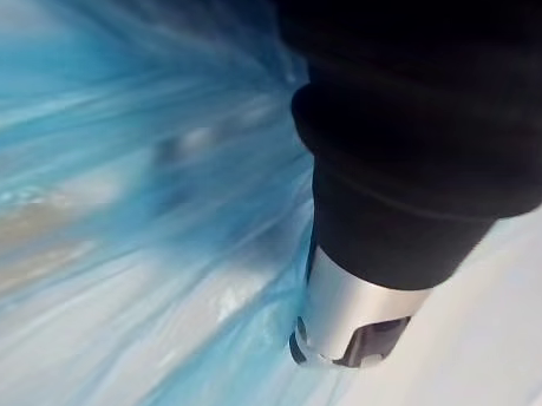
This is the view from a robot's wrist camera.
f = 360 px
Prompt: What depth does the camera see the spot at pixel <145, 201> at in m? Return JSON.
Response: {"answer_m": 0.126}

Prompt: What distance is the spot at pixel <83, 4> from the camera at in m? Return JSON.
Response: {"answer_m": 0.101}

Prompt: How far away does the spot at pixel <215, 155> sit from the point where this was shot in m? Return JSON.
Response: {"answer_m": 0.132}

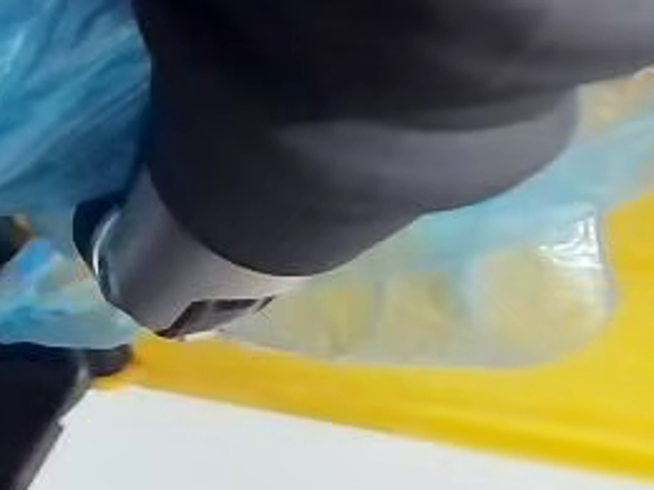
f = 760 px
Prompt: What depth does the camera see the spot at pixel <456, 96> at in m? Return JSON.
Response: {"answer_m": 0.074}

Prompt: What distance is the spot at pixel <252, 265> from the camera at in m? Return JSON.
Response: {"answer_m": 0.105}

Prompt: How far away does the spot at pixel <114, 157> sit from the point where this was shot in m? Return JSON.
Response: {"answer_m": 0.104}

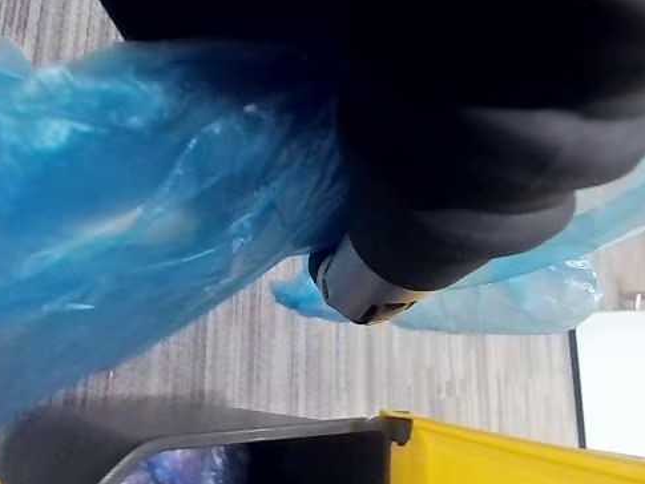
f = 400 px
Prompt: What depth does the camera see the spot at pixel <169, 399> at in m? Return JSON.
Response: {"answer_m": 0.639}

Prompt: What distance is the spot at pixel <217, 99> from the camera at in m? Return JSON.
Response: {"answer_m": 0.077}

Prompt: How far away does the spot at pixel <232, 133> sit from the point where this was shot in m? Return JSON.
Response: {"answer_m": 0.082}

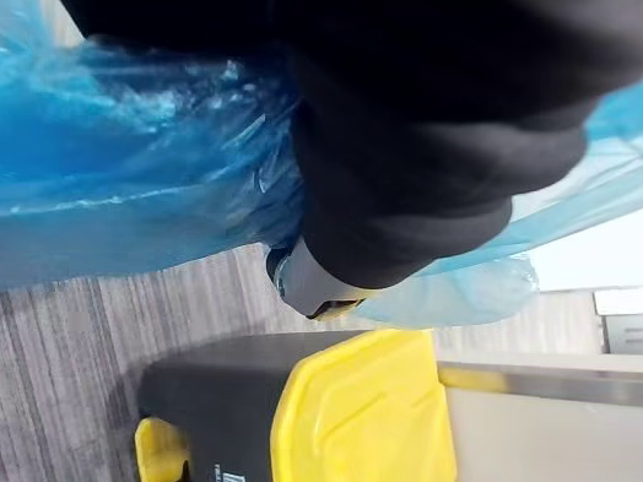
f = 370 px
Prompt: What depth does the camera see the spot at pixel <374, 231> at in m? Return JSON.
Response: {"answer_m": 0.083}

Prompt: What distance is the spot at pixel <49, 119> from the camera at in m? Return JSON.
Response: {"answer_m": 0.073}

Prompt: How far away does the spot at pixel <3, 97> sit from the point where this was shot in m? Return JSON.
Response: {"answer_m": 0.072}

